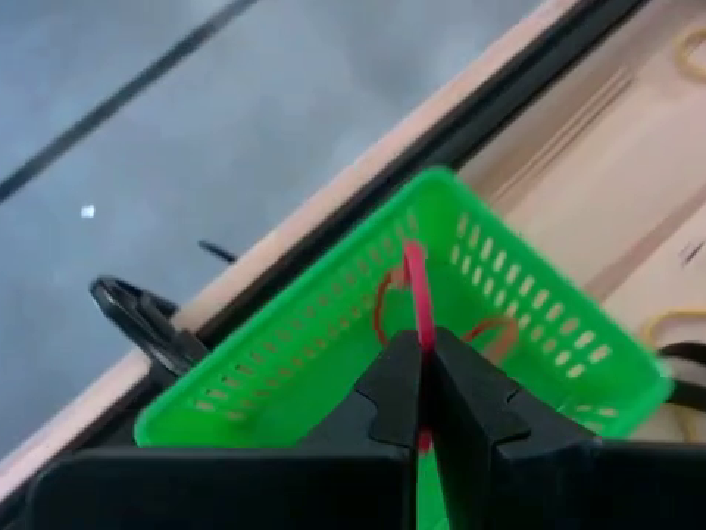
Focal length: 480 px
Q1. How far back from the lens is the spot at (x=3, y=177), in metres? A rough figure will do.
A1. 1.56 m

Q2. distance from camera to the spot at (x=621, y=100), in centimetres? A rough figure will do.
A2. 24 cm

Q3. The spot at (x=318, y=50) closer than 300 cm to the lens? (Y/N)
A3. Y

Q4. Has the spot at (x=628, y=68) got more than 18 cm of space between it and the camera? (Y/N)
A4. Y

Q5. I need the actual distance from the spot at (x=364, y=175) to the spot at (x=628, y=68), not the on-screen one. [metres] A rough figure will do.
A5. 0.15 m

